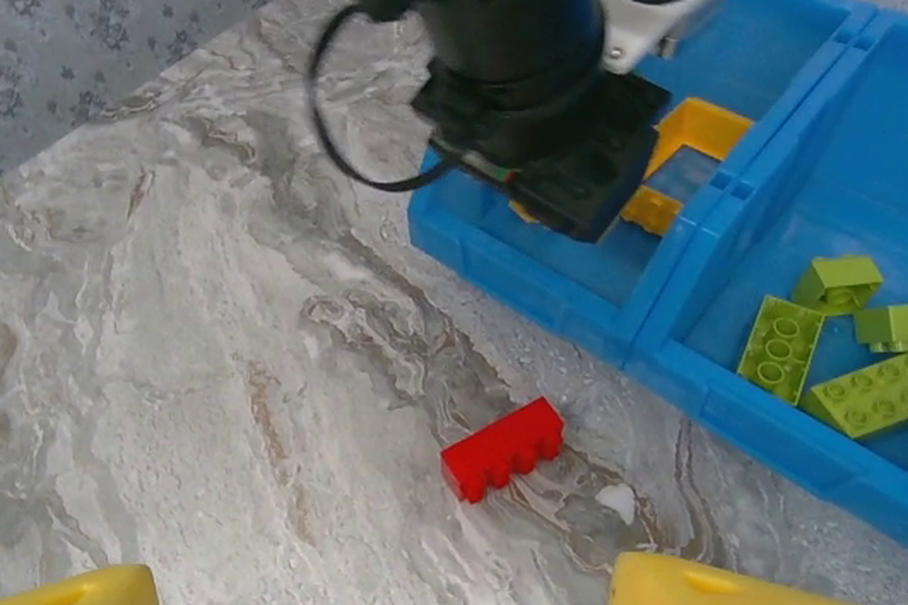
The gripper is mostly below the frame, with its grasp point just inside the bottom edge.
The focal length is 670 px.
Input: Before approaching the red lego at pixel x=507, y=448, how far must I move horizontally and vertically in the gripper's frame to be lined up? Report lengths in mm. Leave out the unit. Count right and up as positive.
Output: (67, -124)
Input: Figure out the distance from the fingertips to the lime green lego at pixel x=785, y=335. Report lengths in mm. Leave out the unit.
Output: 349
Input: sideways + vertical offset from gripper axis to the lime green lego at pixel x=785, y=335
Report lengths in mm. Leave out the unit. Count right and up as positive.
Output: (223, -81)
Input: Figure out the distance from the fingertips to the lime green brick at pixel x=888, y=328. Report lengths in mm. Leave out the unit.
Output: 376
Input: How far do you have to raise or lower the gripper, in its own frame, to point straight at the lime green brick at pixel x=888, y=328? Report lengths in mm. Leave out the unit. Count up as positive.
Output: -74
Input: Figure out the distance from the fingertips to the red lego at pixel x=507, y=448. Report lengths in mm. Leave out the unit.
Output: 255
